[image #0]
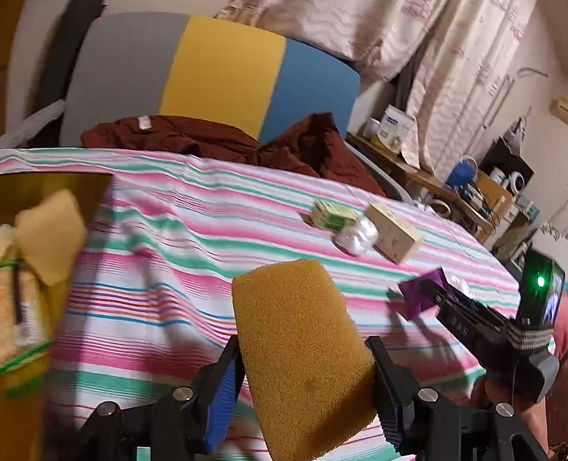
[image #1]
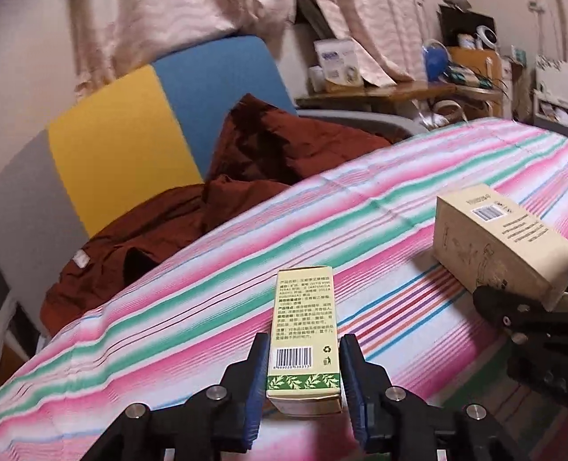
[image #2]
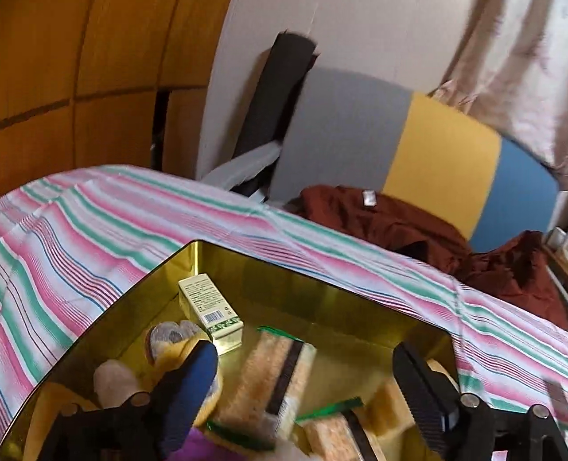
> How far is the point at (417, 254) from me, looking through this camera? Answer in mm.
688
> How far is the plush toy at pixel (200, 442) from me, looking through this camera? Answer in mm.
117
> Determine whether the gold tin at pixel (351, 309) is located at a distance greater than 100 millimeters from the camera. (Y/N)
Y
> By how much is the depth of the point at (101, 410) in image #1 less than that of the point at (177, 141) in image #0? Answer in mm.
587
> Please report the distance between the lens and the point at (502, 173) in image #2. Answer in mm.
737
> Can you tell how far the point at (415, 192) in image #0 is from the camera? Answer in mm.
1180
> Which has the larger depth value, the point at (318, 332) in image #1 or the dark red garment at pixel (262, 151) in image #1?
dark red garment at pixel (262, 151) in image #1
